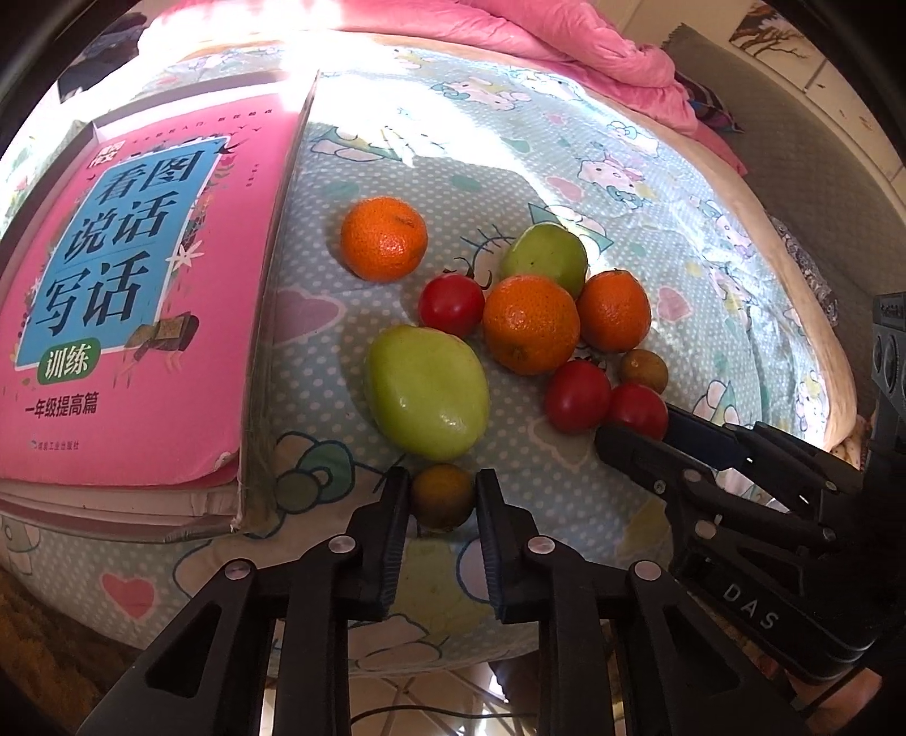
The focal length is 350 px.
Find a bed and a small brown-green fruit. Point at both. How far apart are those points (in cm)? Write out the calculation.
Bed: pixel (707, 238), depth ≈ 29.3 cm
Small brown-green fruit: pixel (442, 496), depth ≈ 11.0 cm
Offset in the image plane ≈ 36.8 cm
Depth offset = 29.3 − 11.0 = 18.3 cm
Total distance = √(offset in the image plane² + depth offset²) = √(36.8² + 18.3²) = 41.1 cm
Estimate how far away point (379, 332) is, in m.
0.14
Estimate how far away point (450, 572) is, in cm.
11.3
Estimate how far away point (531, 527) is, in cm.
9.1
